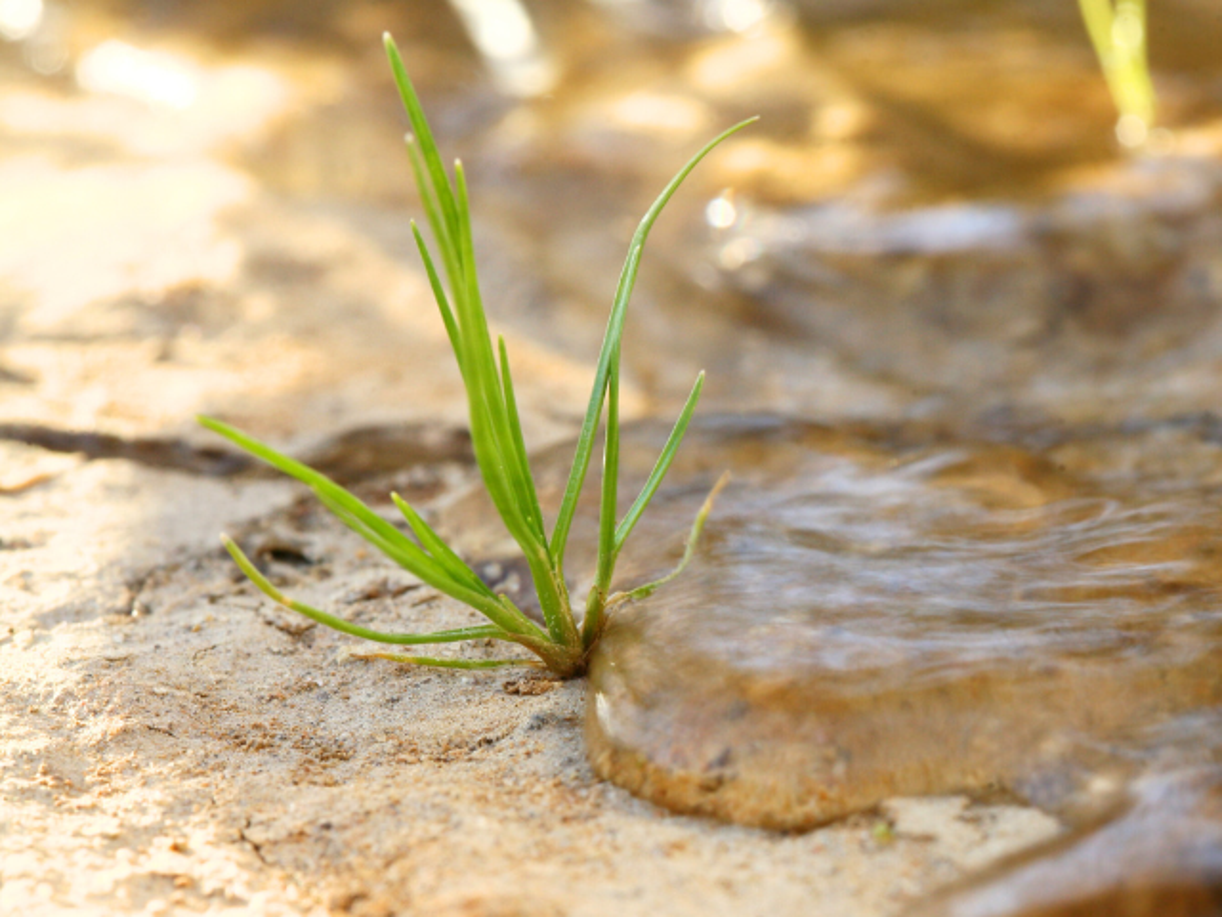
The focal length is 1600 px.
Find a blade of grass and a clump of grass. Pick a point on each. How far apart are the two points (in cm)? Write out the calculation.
Blade of grass: at (501, 434), depth ≈ 21.6 cm
Clump of grass: at (497, 453), depth ≈ 21.5 cm
Difference in the image plane ≈ 0.3 cm
Depth difference = 21.6 - 21.5 = 0.1 cm
Distance = √(difference in the image plane² + depth difference²) = √(0.3² + 0.1²) = 0.3 cm
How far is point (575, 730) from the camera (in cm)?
22.0
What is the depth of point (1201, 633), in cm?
21.4
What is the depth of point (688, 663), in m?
0.214
